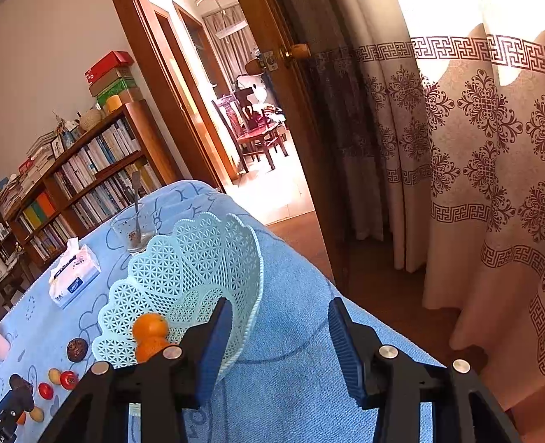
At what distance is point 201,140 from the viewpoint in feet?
4.583

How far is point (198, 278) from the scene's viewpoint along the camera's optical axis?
0.281 metres

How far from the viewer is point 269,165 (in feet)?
9.406

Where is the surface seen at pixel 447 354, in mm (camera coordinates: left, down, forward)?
(-572, 422, 594)

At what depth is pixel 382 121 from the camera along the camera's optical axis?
668 millimetres

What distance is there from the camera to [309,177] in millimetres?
732

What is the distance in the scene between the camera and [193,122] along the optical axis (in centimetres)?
135.3

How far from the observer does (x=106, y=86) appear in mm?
983

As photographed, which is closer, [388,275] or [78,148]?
[388,275]

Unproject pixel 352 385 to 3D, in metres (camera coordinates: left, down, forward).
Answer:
(-0.027, 0.055, 0.070)

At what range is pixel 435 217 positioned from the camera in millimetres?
552

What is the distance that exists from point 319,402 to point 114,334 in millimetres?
229

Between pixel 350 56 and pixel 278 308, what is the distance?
0.898 meters

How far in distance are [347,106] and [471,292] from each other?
2.473 ft

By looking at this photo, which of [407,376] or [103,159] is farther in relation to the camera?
[103,159]

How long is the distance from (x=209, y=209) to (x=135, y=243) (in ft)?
0.476

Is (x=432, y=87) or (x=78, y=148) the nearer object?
(x=432, y=87)

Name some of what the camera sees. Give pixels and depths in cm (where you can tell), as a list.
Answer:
- basket (199, 260): 28.3 cm
- patterned curtain (508, 157)
